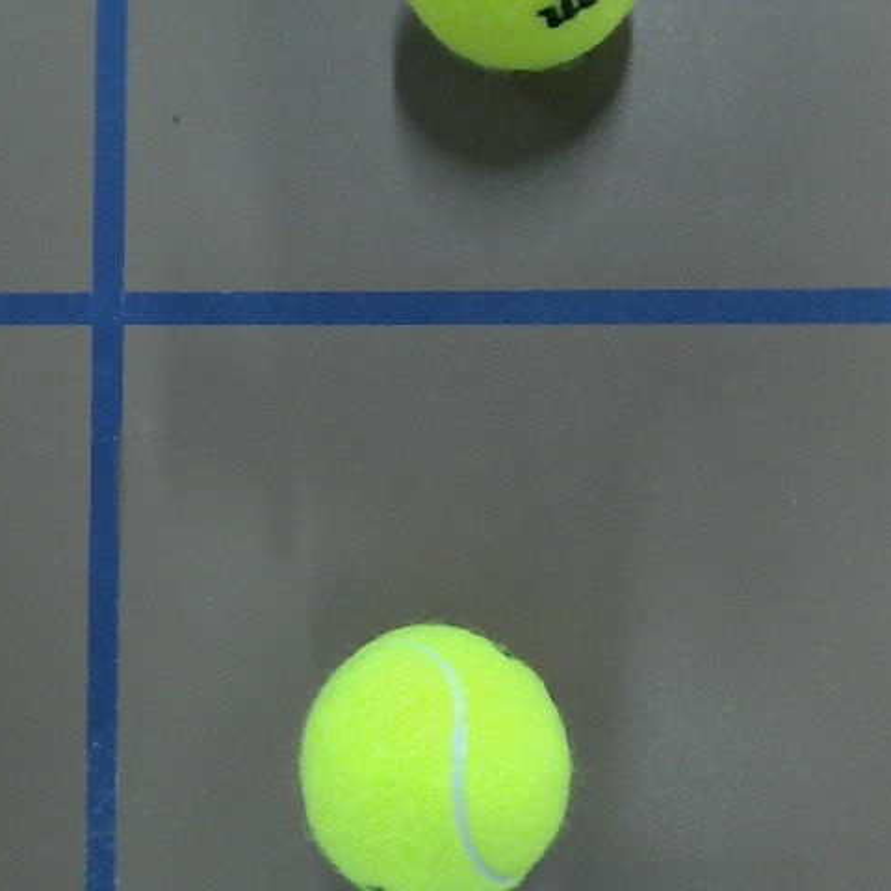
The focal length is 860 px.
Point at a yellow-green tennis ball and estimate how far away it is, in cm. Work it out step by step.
Position in the image: (435, 750)
Edge pixels: (301, 758), (568, 758)
Apparent span = 568 − 301 = 267 px
True span ≈ 6.6 cm
Distance = focal length × true span ÷ apparent span = 860 × 6.6 ÷ 267 = 21.3 cm
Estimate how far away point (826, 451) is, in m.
0.248
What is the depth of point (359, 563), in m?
0.260
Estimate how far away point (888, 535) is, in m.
0.247
